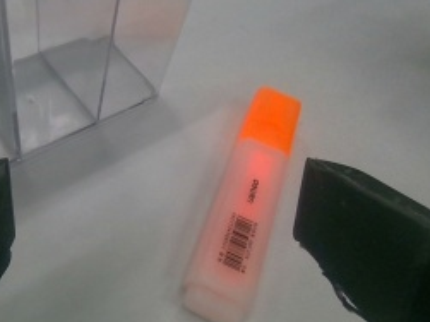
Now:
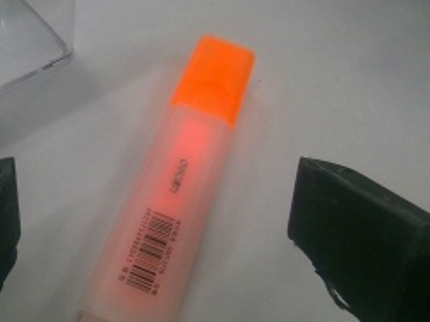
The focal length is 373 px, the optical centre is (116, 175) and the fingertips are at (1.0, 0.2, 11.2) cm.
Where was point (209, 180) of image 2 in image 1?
[274, 194]
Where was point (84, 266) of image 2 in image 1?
[181, 254]
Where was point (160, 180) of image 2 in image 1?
[239, 193]
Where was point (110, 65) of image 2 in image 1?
[186, 104]
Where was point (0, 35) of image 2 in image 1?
[103, 77]
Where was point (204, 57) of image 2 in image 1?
[263, 103]
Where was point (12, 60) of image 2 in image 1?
[114, 97]
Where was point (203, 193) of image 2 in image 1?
[270, 203]
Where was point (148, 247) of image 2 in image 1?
[236, 239]
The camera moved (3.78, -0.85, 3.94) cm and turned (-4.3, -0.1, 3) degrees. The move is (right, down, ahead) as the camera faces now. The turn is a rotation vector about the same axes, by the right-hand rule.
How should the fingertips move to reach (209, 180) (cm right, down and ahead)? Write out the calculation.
In image 1: (274, 194)
Lens distortion: small
Corrected for the turn = (274, 194) rotated by (4.3, 0.1, -3) degrees = (275, 158)
Disparity in x = 275 - 209 = 66 px
Pixels from centre = 275 - 116 = 159 px
Depth = (focal length * move right - pixels from centre * move ahead) / disparity = (373 * 3.78 - 159 * 3.94) / 66 = (1409.94 - 626.46) / 66 = 783.48 / 66 = 11.9 cm
Right of the camera = (x - centre x) * depth / focal length = (209 - 116) * 11.9 / 373 = 3.0 cm
Down from the camera = (y - centre y) * depth / focal length = (180 - 175) * 11.9 / 373 = 0.2 cm
Offset = (right, down, depth) - fingertips = (3.0, 0.2, 11.9) - (1.0, 0.2, 11.2) = (2.0, 0.0, 0.7) cm
Is that point where the fingertips would close? maybe
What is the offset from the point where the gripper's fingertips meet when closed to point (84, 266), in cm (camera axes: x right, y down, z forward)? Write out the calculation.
In image 1: (181, 254)
Lens distortion: small
Corrected for the turn = (181, 254) rotated by (4.3, 0.1, -3) degrees = (184, 222)
Disparity in x = 184 - 84 = 100 px
Pixels from centre = 184 - 116 = 68 px
Depth = (focal length * move right - pixels from centre * move ahead) / disparity = (373 * 3.78 - 68 * 3.94) / 100 = (1409.94 - 267.92) / 100 = 1142.02 / 100 = 11.4 cm
Right of the camera = (x - centre x) * depth / focal length = (84 - 116) * 11.4 / 373 = -1.0 cm
Down from the camera = (y - centre y) * depth / focal length = (266 - 175) * 11.4 / 373 = 2.8 cm
Offset = (right, down, depth) - fingertips = (-1.0, 2.8, 11.4) - (1.0, 0.2, 11.2) = (-2.0, 2.6, 0.2) cm
Is that point where the fingertips would close? no
